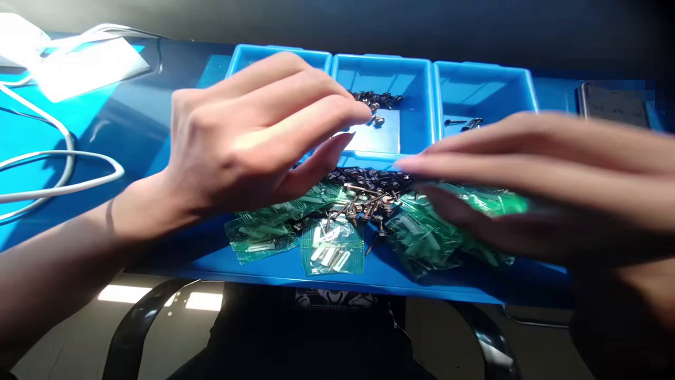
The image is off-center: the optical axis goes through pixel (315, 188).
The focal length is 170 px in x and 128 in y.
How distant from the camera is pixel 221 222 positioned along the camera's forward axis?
0.16 meters

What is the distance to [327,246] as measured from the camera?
0.526 ft

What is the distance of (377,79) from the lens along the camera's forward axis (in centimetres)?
18.9

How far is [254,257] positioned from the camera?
0.519ft

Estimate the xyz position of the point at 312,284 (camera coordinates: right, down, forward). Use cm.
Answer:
(-0.3, 12.0, 15.7)

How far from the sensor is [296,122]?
0.07m

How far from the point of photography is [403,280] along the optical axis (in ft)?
0.52

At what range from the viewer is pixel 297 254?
0.525 feet

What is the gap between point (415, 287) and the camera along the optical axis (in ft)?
0.51

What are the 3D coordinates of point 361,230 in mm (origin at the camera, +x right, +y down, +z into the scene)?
(46, 57, 169)

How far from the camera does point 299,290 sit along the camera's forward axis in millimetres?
259

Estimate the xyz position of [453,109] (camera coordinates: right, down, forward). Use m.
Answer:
(0.185, -0.140, 0.223)
